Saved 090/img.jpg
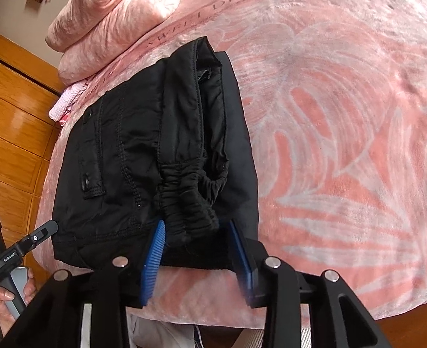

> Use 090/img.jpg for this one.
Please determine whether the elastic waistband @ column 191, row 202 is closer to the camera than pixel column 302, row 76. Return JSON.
{"answer": true}
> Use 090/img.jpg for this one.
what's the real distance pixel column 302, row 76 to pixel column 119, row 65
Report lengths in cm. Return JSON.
{"answer_cm": 58.0}
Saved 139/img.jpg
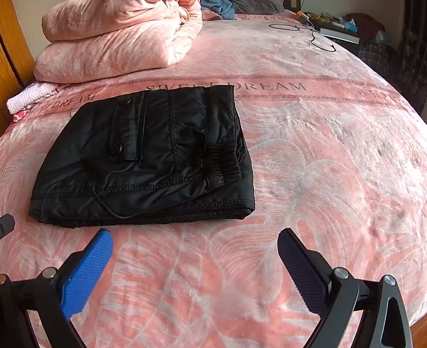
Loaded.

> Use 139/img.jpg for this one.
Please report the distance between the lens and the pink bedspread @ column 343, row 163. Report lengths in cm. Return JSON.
{"answer_cm": 29.9}
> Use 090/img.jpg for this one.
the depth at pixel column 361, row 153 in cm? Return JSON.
{"answer_cm": 12.8}
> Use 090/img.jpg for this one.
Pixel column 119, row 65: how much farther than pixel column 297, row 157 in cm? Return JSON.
{"answer_cm": 37.4}
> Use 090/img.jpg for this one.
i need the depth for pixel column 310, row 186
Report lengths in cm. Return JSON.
{"answer_cm": 14.4}
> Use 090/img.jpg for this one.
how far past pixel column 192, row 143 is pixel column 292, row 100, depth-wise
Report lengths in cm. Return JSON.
{"answer_cm": 4.1}
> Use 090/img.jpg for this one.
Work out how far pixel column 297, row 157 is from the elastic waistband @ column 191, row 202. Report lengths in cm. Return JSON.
{"answer_cm": 9.6}
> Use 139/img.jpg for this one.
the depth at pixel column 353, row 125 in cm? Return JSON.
{"answer_cm": 36.0}
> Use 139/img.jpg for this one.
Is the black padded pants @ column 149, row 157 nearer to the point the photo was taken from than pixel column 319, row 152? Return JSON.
{"answer": true}
